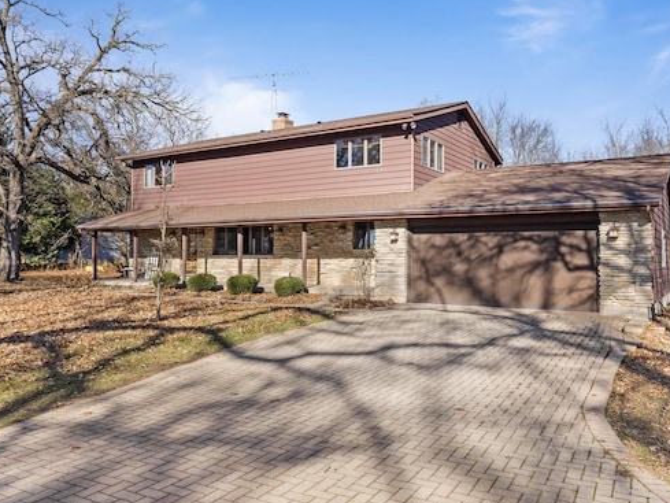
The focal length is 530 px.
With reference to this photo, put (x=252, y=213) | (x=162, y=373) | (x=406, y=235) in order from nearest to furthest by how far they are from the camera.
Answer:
1. (x=162, y=373)
2. (x=406, y=235)
3. (x=252, y=213)

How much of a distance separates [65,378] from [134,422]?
2.36m

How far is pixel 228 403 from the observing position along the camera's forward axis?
6.36 metres

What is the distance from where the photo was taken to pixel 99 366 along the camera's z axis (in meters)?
8.09

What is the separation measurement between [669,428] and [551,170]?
12.0 m

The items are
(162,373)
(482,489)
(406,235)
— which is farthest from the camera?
(406,235)

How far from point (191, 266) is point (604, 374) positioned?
17068 mm

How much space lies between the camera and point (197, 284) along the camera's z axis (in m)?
18.8

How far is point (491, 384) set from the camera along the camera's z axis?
704cm

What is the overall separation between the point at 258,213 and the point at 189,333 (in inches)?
318

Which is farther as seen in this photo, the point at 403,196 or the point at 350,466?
the point at 403,196

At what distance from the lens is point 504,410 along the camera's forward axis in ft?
19.6

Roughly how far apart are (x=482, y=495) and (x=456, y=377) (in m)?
3.57

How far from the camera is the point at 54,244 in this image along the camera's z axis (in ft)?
101

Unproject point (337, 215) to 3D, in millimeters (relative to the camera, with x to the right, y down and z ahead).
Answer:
(89, -1057, 15678)

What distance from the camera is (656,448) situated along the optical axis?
4.93 m

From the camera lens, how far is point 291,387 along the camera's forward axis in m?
7.05

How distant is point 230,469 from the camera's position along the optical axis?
4.45 metres

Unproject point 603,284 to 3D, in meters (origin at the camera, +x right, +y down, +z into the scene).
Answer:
(6.29, 0.77, 12.26)

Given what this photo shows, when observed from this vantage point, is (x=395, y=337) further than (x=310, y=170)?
No

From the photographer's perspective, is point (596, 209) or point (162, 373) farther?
point (596, 209)

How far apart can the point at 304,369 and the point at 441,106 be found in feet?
41.2

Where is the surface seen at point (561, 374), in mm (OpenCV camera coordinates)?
(3172, 1726, 7404)
